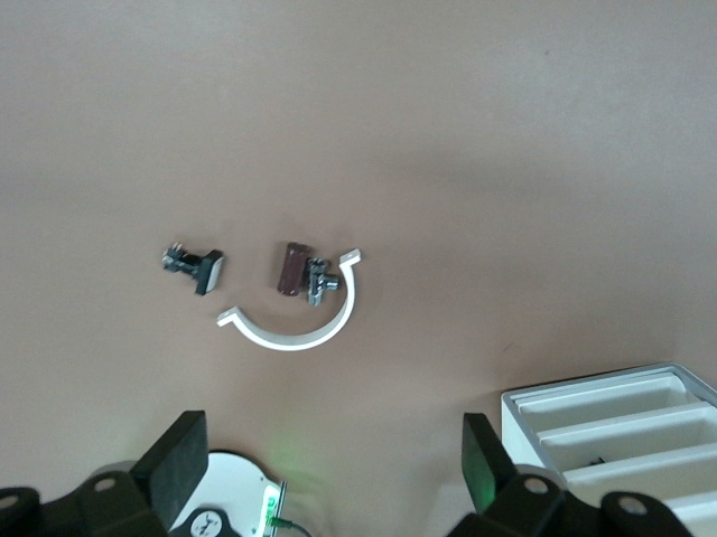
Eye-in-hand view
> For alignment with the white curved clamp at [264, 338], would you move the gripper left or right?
My answer: left.
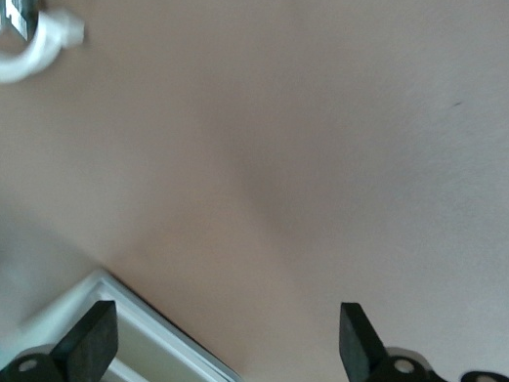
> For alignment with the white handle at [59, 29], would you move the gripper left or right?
My answer: left.
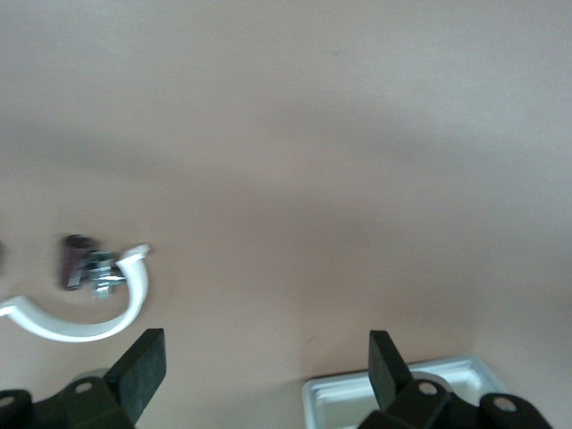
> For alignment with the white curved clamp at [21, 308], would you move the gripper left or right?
My answer: left.
